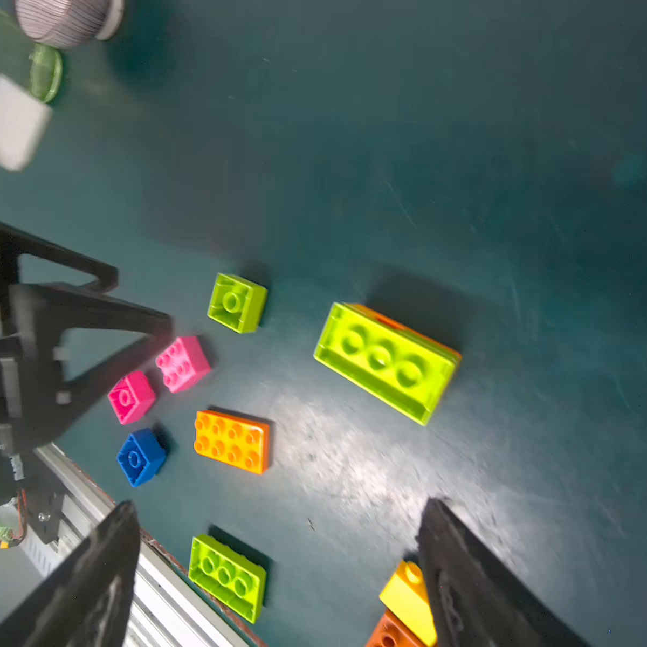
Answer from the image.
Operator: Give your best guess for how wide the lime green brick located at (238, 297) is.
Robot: 4.0 centimetres wide.
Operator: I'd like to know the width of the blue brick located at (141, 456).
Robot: I'd put it at 4.2 centimetres.
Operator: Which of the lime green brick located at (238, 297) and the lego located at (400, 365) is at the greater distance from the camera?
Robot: I think the lime green brick.
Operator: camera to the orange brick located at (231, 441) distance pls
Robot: Approximately 27.8 centimetres.
